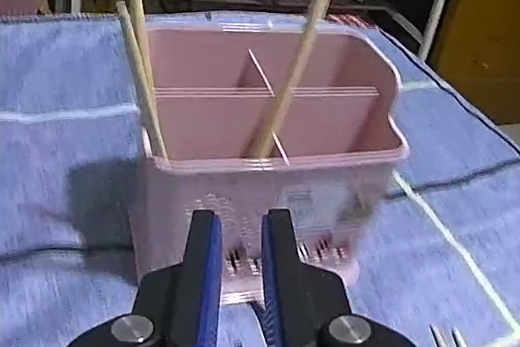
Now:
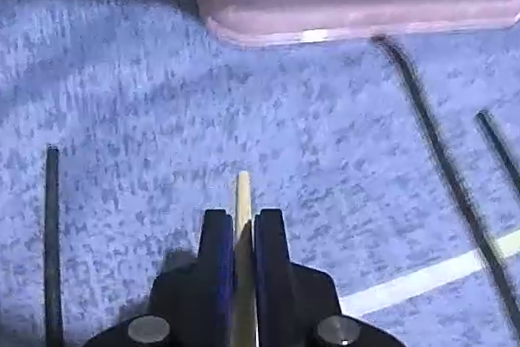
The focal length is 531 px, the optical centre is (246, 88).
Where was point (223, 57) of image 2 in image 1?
hidden
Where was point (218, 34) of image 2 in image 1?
hidden
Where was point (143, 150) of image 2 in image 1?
out of view
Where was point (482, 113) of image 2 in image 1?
out of view
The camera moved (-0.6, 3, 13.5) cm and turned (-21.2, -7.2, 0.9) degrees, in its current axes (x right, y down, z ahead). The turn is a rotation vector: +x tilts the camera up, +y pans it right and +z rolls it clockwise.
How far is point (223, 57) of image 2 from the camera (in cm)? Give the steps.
Match in image 1: hidden, so can't triangulate
Depth ≈ 19.0 cm
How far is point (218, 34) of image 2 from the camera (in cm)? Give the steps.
Match in image 1: hidden, so can't triangulate
Depth ≈ 19.7 cm
